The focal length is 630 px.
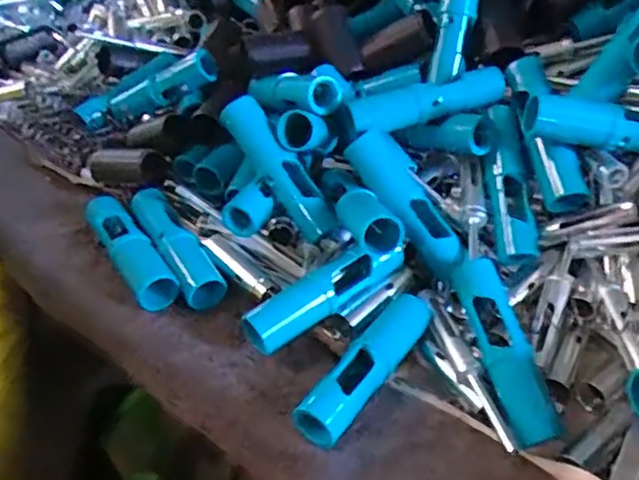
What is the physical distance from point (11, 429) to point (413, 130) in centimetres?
48.5

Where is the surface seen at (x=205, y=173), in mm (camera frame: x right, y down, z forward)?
(-98, -57, 542)

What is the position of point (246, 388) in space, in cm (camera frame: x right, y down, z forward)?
(-4.6, 9.3, 39.4)

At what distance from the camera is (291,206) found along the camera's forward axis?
0.47 m

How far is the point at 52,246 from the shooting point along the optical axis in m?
0.55

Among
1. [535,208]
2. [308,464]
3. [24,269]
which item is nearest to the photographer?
[308,464]

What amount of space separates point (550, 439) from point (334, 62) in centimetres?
33.4

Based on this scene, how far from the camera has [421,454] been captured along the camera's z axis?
1.237 feet

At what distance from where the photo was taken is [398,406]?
0.39 metres

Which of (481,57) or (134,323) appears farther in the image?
(481,57)

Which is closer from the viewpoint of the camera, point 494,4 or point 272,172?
point 272,172

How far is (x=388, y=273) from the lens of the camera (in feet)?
1.47

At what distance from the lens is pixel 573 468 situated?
0.36m

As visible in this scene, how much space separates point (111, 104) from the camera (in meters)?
0.63

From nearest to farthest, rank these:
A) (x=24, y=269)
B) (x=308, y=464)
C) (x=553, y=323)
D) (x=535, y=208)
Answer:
(x=308, y=464), (x=553, y=323), (x=535, y=208), (x=24, y=269)

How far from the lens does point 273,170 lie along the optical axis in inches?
18.35

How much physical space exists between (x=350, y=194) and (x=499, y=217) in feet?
0.36

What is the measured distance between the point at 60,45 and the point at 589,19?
0.58m

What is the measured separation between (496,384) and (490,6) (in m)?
0.31

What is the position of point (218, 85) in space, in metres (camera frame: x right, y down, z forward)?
(-0.094, -0.143, 0.584)

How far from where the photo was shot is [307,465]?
374mm

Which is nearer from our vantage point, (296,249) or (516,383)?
(516,383)

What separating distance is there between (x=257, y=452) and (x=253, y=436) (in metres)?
0.01
